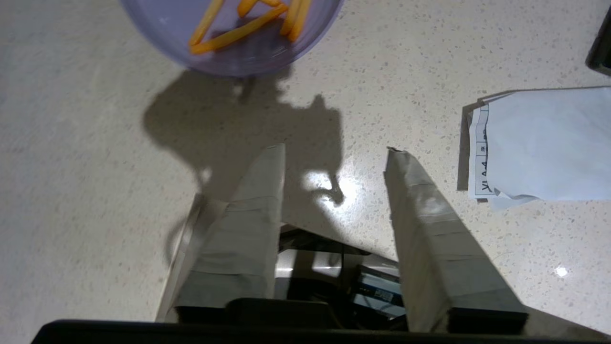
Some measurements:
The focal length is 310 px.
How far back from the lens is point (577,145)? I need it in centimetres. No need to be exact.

29 cm

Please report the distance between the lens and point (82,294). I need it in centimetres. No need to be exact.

30 cm

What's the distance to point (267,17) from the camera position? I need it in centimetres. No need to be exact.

28 cm

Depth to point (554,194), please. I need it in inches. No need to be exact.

12 in

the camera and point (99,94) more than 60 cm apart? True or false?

false

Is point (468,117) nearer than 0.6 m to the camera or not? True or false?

true

